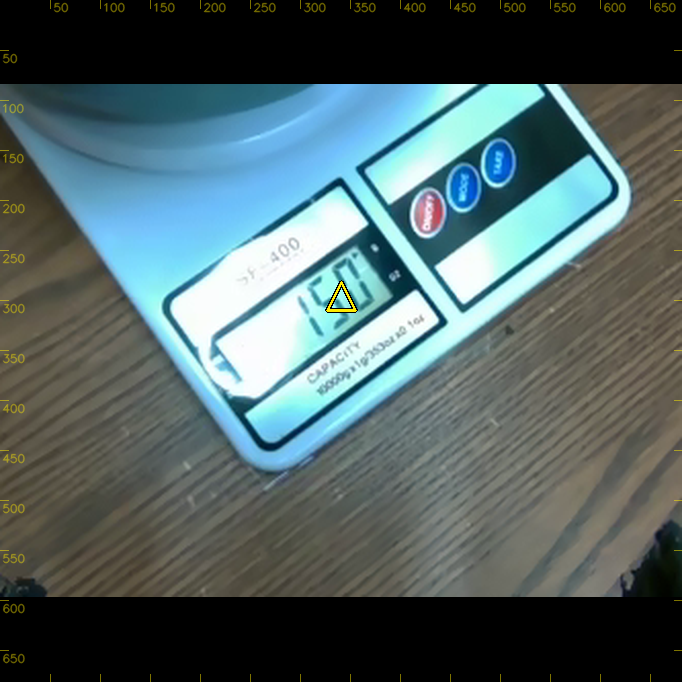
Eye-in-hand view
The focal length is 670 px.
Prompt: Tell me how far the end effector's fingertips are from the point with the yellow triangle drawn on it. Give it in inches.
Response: 4.6 inches

